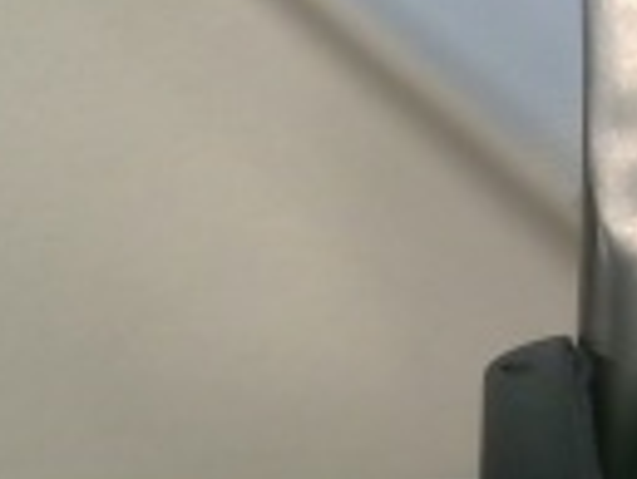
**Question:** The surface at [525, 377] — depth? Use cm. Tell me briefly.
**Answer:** It's 9.0cm away.

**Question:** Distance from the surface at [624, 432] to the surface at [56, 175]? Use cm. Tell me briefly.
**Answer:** About 14.8cm, straight-line.

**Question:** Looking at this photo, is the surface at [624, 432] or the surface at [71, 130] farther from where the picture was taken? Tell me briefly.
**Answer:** The surface at [71, 130], I'd say.

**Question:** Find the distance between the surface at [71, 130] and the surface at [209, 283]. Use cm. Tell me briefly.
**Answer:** The distance is about 4.1cm.

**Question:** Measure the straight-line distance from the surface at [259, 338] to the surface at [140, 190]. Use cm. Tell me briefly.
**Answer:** Somewhere around 3.7cm.

